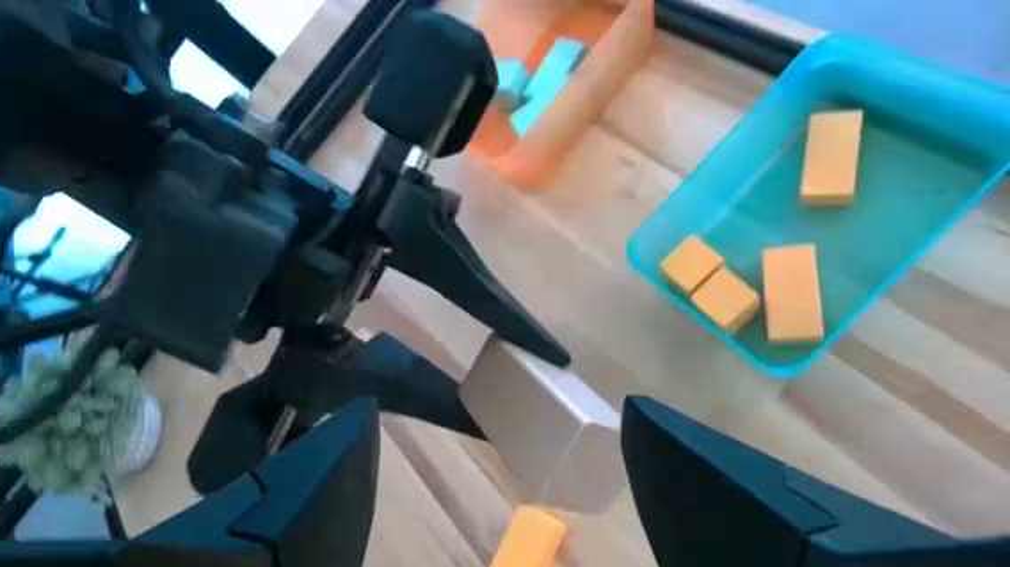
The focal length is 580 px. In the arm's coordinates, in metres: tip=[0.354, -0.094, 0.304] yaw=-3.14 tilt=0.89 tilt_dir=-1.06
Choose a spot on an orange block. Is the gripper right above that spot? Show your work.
Orange block: pixel (534, 535)
Where the gripper would land: (728, 515)
Gap right in the picture ≈ -0.117 m
Gap up in the picture ≈ -0.011 m
Picture right, in the arm's axes = (cos(yaw), sin(yaw)) = (cos(-3.14), sin(-3.14)) = (-1.000, -0.002)
Picture up, in the arm's axes = (-sin(yaw), cos(yaw)) = (0.002, -1.000)
Move = gap right × picture right + gap up × picture up = -0.117 × (-1.000, -0.002) + (-0.011) × (0.002, -1.000) = (0.117, 0.011) m
New position = tip + move = (0.354, -0.094) + (0.117, 0.011) = (0.471, -0.083) m
Length of the move = √(0.117² + 0.011²) = 0.118 m
Lined up (within 0.02 m)? 0.118 ≥ 0.02, so no
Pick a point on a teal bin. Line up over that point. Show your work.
Teal bin: pixel (936, 114)
Where the gripper would land: (728, 515)
Gap right in the picture ≈ 0.154 m
Gap up in the picture ≈ 0.217 m
Picture right, in the arm's axes = (cos(yaw), sin(yaw)) = (cos(-3.14), sin(-3.14)) = (-1.000, -0.002)
Picture up, in the arm's axes = (-sin(yaw), cos(yaw)) = (0.002, -1.000)
Move = gap right × picture right + gap up × picture up = 0.154 × (-1.000, -0.002) + 0.217 × (0.002, -1.000) = (-0.154, -0.217) m
New position = tip + move = (0.354, -0.094) + (-0.154, -0.217) = (0.200, -0.311) m
Length of the move = √((-0.154)² + (-0.217)²) = 0.266 m
Already lined up (within 0.02 m)? 0.266 ≥ 0.02, so no
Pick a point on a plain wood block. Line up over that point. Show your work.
Plain wood block: pixel (834, 125)
Where the gripper would land: (728, 515)
Gap right in the picture ≈ 0.108 m
Gap up in the picture ≈ 0.241 m
Picture right, in the arm's axes = (cos(yaw), sin(yaw)) = (cos(-3.14), sin(-3.14)) = (-1.000, -0.002)
Picture up, in the arm's axes = (-sin(yaw), cos(yaw)) = (0.002, -1.000)
Move = gap right × picture right + gap up × picture up = 0.108 × (-1.000, -0.002) + 0.241 × (0.002, -1.000) = (-0.108, -0.241) m
New position = tip + move = (0.354, -0.094) + (-0.108, -0.241) = (0.246, -0.335) m
Length of the move = √((-0.108)² + (-0.241)²) = 0.264 m
Already lined up (within 0.02 m)? 0.264 ≥ 0.02, so no
